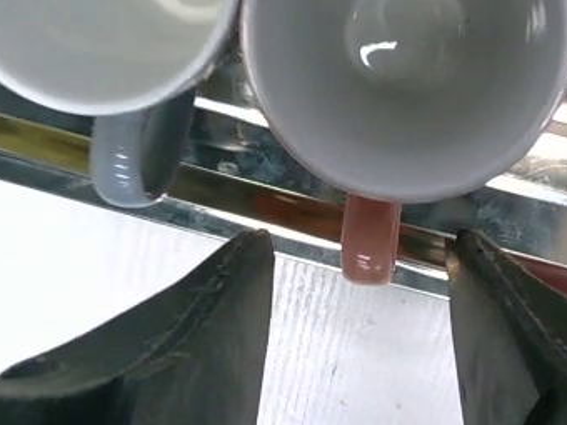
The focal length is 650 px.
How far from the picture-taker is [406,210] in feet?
0.735

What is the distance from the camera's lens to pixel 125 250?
0.246m

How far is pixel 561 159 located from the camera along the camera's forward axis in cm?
20.9

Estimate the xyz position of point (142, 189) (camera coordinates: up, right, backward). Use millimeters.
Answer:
(6, -35, -171)

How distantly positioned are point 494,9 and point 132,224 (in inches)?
6.04

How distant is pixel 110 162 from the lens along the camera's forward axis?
0.166 m

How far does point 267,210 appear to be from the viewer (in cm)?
22.9

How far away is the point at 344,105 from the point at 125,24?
8.0 centimetres

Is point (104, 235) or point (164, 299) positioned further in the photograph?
point (104, 235)

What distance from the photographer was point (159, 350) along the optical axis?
8.4 centimetres

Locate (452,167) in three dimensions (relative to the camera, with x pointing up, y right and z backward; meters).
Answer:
(0.009, 0.036, -0.133)

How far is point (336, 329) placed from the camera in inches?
9.42

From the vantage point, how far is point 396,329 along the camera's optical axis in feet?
0.771

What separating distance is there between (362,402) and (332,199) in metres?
0.078

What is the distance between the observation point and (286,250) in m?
0.231

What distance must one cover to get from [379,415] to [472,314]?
142mm

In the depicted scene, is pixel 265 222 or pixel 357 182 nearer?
pixel 357 182

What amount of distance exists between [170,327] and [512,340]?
0.150 feet

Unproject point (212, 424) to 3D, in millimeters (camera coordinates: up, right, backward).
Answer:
(-30, -10, -97)

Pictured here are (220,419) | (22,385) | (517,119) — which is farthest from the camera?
(517,119)

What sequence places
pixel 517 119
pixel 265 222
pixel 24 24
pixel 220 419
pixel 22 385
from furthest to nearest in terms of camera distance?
pixel 265 222 → pixel 24 24 → pixel 517 119 → pixel 220 419 → pixel 22 385

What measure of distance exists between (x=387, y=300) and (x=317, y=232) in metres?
0.036

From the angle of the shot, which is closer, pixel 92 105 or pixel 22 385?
pixel 22 385
